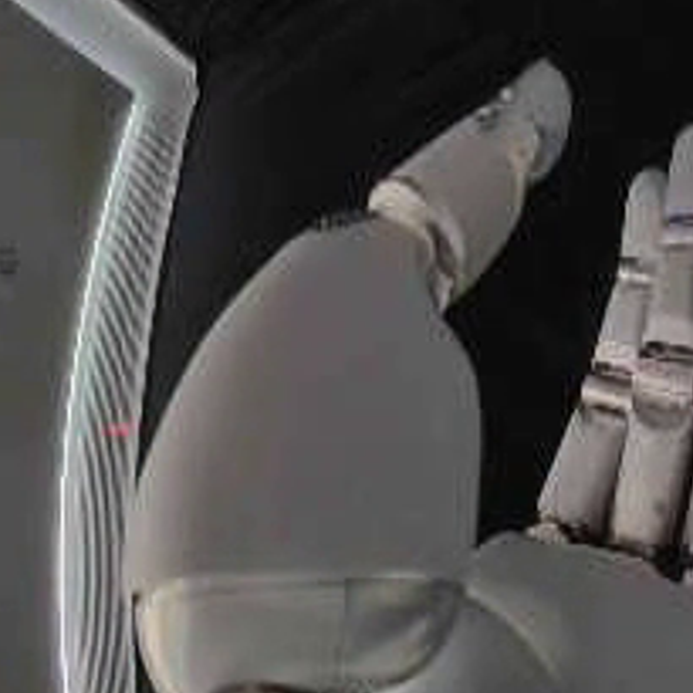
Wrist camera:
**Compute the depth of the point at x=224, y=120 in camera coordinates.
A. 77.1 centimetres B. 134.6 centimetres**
B

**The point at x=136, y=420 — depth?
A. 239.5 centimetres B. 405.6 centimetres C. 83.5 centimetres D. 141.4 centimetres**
D

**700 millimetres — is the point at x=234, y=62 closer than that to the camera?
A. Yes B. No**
B

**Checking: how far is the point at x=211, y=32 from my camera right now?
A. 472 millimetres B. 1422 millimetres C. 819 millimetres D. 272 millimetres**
B

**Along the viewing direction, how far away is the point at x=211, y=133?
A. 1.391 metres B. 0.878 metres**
A

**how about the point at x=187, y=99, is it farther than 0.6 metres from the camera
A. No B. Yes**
B

